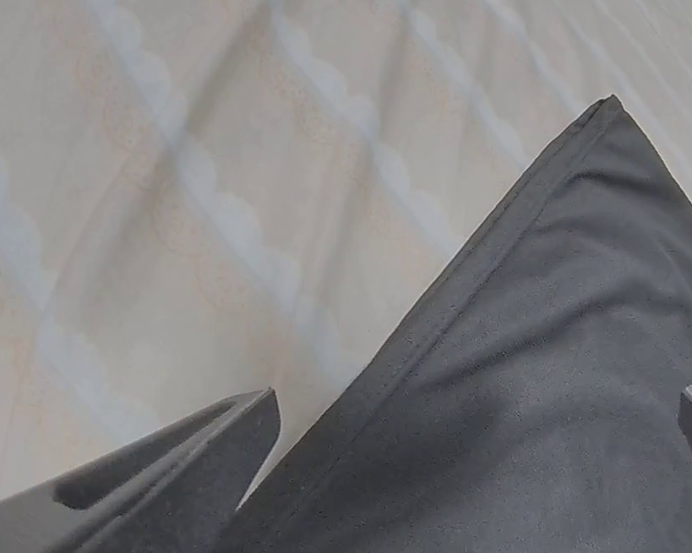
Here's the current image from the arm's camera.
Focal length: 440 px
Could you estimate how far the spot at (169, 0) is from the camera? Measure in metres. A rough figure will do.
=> 0.19 m
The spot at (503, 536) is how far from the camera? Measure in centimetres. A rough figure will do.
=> 17 cm
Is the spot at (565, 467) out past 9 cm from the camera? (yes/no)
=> yes
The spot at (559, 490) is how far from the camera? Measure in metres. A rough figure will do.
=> 0.19 m
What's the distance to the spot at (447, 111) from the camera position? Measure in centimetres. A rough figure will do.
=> 22 cm
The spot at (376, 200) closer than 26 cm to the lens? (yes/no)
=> yes
